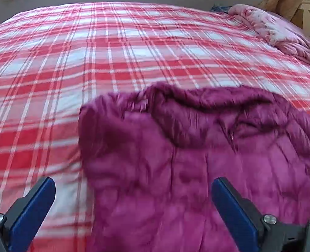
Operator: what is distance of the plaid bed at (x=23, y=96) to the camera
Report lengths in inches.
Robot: 10.9 inches.
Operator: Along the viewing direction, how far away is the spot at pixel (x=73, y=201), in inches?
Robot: 7.1 inches.
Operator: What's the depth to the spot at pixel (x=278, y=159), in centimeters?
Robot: 23.4 centimeters.
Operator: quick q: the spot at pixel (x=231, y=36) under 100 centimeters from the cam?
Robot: Yes.
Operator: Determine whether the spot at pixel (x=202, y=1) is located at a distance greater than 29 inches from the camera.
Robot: Yes.
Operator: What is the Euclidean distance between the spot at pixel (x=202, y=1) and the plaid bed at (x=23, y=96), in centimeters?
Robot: 209.7 centimeters.
